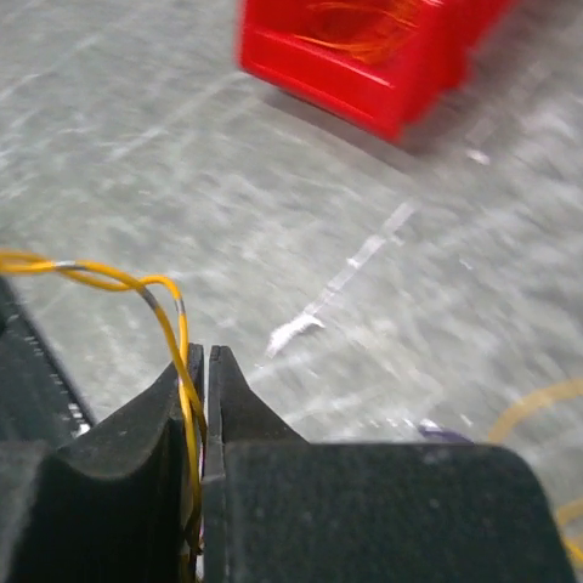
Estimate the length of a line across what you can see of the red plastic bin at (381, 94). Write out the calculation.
True span ≈ 12.5 cm
Opposite edges: (247, 70), (468, 70)
Apparent span = 468 - 247 = 221 px
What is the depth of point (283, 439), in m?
0.079
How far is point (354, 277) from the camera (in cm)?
28.3
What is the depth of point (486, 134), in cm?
27.8
